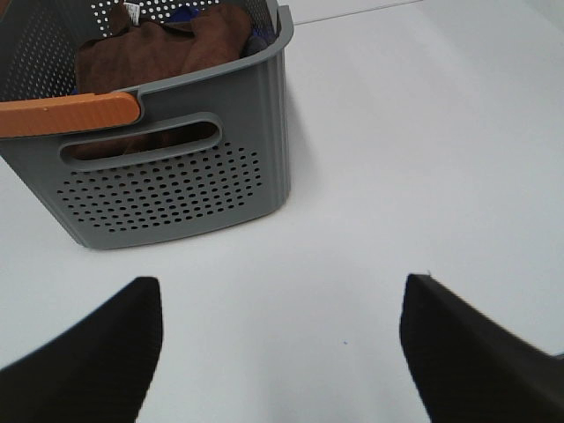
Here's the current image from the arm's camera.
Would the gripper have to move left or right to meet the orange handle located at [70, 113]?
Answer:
Left
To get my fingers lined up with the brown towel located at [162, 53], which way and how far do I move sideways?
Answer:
Left: 4.7 inches
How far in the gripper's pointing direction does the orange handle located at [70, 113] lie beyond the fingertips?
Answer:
7.5 inches
